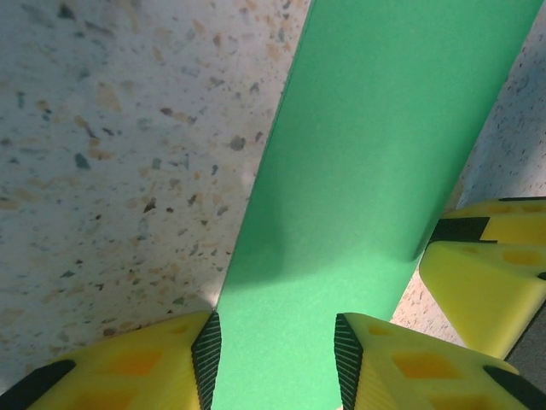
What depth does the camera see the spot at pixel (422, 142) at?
11.4 centimeters
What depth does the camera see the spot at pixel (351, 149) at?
9.5 centimeters
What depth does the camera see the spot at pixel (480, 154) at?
14.2 centimeters
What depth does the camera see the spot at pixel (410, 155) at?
11.3 centimeters
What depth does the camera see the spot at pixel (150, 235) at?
7.1 centimeters
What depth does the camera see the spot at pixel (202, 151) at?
7.0 centimeters
